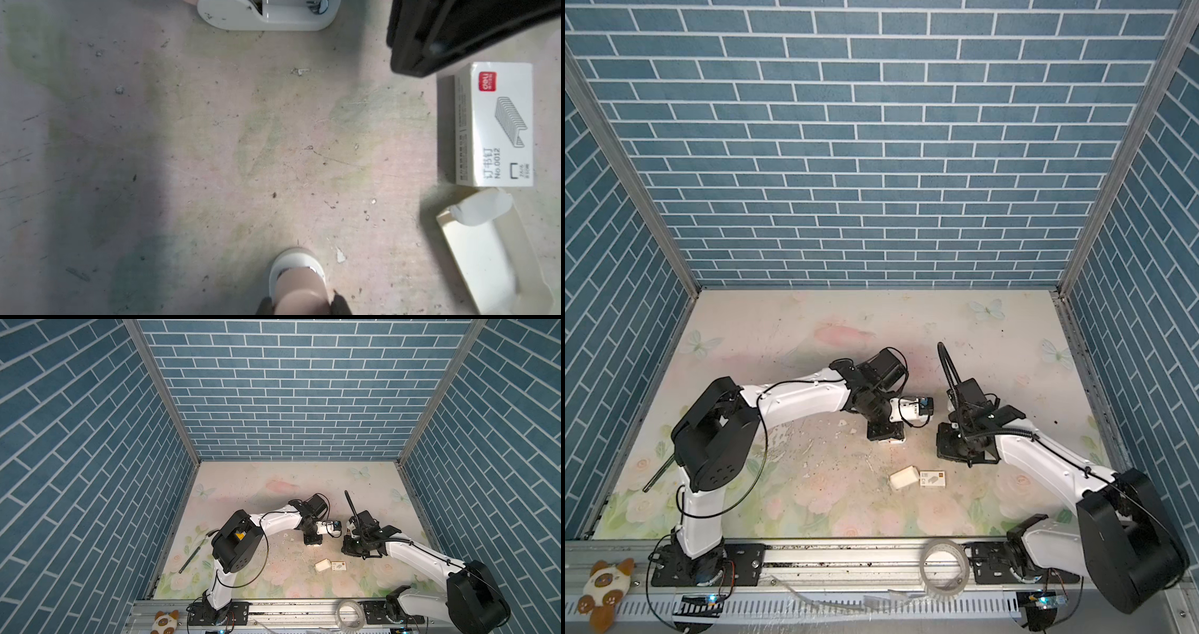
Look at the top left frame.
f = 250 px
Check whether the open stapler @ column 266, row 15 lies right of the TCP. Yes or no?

no

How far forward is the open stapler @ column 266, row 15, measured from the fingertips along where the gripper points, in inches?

roughly 2.7 in

